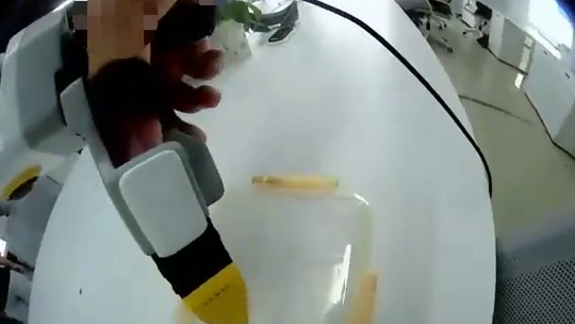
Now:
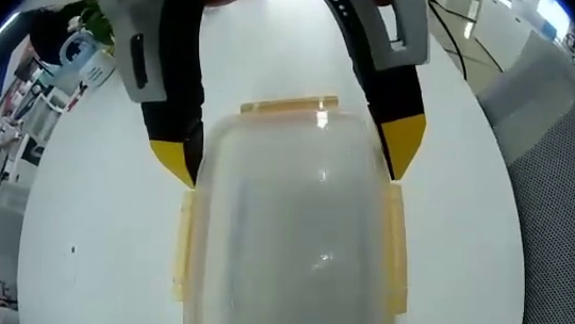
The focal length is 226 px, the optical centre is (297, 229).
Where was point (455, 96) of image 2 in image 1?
[465, 245]
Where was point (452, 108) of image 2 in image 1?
[451, 267]
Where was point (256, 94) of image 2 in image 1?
[235, 214]
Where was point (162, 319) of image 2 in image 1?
out of view
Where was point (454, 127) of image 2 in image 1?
[439, 299]
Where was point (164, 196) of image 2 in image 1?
[149, 293]
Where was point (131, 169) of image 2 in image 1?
[131, 247]
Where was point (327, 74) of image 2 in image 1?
[312, 201]
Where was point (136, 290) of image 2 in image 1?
out of view
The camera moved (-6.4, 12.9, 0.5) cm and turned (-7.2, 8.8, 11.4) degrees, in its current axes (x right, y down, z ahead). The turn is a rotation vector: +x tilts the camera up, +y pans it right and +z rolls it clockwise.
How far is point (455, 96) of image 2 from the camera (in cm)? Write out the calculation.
Match in image 1: (465, 245)
Lens distortion: too large to triangulate
Depth by eye ≈ 19.3 cm
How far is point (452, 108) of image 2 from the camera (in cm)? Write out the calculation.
Match in image 1: (451, 267)
Lens distortion: too large to triangulate
Depth by eye ≈ 19.0 cm
